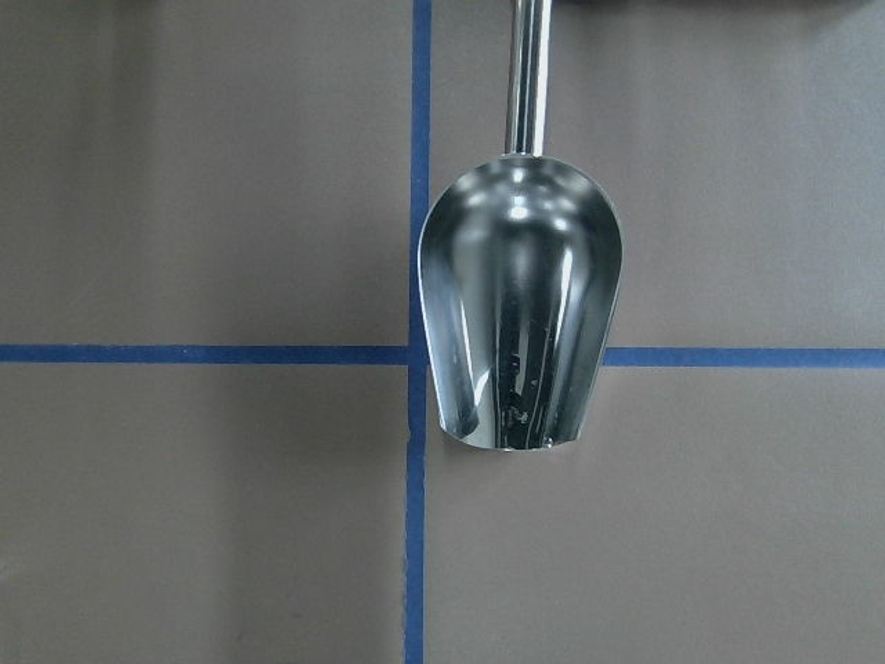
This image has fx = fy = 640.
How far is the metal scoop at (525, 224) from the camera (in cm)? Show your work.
Actual span ≈ 9.0 cm
Endpoints: (425, 224), (617, 224)
Span in pixels = 617 − 425 = 192 px
Depth = focal length × actual span / span in pixels = 640 × 9.0 / 192 = 30.0 cm
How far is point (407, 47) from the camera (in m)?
0.352
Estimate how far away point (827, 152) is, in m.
0.339
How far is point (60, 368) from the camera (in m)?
0.352
